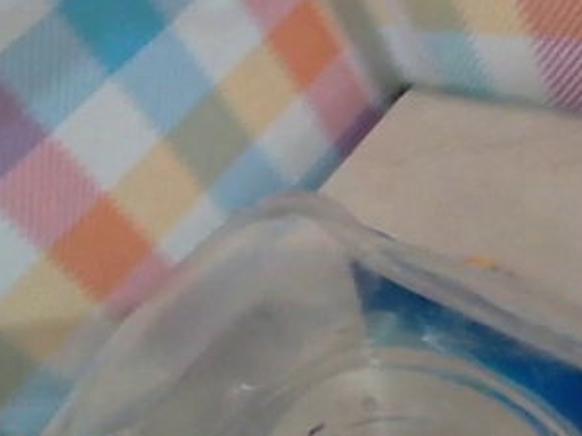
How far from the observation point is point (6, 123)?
763 millimetres

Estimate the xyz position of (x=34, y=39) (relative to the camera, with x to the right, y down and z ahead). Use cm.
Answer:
(-24.5, -17.1, 76.0)

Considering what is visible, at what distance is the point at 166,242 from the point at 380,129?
29.5 centimetres

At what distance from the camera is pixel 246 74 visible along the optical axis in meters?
0.91

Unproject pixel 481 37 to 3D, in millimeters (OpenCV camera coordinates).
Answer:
(214, -201, 843)

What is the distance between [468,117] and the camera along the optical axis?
0.88 m

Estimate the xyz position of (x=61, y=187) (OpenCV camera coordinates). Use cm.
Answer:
(-23.4, -3.1, 81.0)

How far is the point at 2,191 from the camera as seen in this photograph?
77.6 cm

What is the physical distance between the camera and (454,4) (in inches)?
32.91

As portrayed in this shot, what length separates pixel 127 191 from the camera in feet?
2.80

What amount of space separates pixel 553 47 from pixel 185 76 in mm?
398

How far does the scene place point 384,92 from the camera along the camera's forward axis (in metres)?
1.03

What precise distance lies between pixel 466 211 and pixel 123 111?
375mm

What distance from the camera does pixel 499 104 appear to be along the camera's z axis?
2.925 feet

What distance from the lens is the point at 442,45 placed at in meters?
0.91
